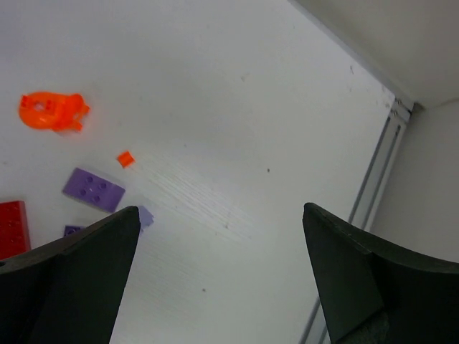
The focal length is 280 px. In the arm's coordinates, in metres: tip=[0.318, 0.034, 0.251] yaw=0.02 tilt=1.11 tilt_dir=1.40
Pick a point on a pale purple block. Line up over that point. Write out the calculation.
Pale purple block: pixel (91, 189)
Where the gripper would land: (164, 224)
Offset right in the image ≈ -0.085 m
Offset up in the image ≈ 0.038 m
Image right, in the arm's axes = (cos(yaw), sin(yaw)) = (cos(0.02), sin(0.02)) = (1.000, 0.020)
Image up, in the arm's axes = (-sin(yaw), cos(yaw)) = (-0.020, 1.000)
Move = offset right · image right + offset up · image up = -0.085 · (1.000, 0.020) + 0.038 · (-0.020, 1.000) = (-0.086, 0.036) m
New position = tip + move = (0.318, 0.034) + (-0.086, 0.036) = (0.232, 0.070) m
Distance to move = √((-0.086)² + 0.036²) = 0.093 m
Lined up before the move (within 0.02 m)? 0.093 ≥ 0.02, so no
